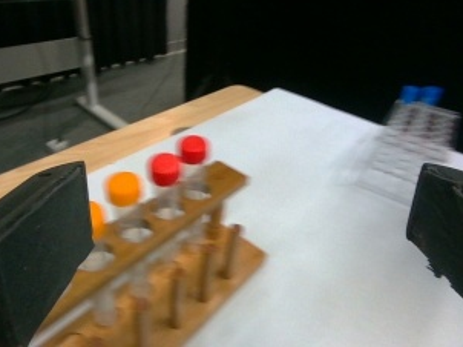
| viewer distance to the orange cap near (123, 188) | 192mm. |
| estimated width of the orange cap near (123, 188) | 19mm. |
| measured depth of the wooden rack | 263mm. |
